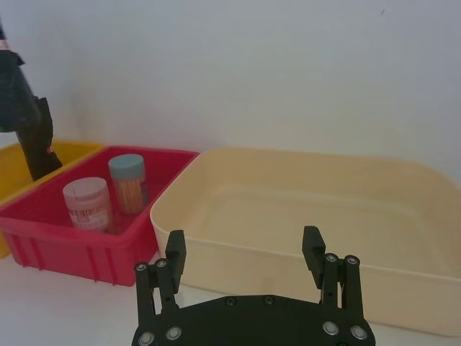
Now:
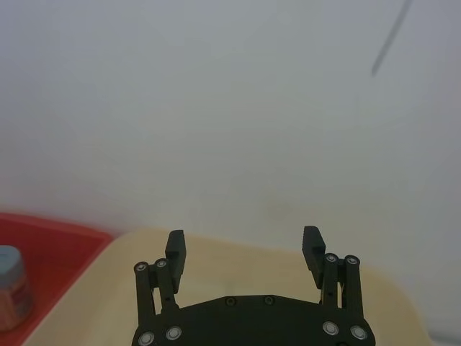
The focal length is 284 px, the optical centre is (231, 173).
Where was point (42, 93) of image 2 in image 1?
[164, 56]
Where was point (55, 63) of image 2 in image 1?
[176, 33]
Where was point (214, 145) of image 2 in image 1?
[287, 84]
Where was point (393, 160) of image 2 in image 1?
[428, 82]
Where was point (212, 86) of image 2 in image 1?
[288, 37]
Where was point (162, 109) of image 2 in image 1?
[250, 59]
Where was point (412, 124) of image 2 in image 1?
[442, 50]
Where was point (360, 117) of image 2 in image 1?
[400, 49]
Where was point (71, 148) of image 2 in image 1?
[179, 98]
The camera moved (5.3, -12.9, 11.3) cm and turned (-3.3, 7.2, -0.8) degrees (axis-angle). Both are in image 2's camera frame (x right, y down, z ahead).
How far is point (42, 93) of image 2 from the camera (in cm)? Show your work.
Match in image 1: (164, 56)
Lens distortion: small
Without the rotation = (164, 56) rotated by (3.3, -7.2, 0.8) degrees = (124, 30)
Parallax in x = 124 - 42 = 82 px
Pixels from centre = 124 - 231 = -107 px
Depth = (focal length * move right - pixels from centre * move ahead) / parallax = (284 * 5.3 - (-107) * 11.3) / 82 = (1505.2 - (-1209.1)) / 82 = 2714.3 / 82 = 33.1 cm
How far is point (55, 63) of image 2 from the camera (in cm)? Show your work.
Match in image 1: (176, 33)
Lens distortion: small
Without the rotation = (176, 33) rotated by (3.3, -7.2, 0.8) degrees = (138, 6)
Parallax in x = 138 - 55 = 83 px
Pixels from centre = 138 - 231 = -93 px
Depth = (focal length * move right - pixels from centre * move ahead) / parallax = (284 * 5.3 - (-93) * 11.3) / 83 = (1505.2 - (-1050.9)) / 83 = 2556.1 / 83 = 30.8 cm
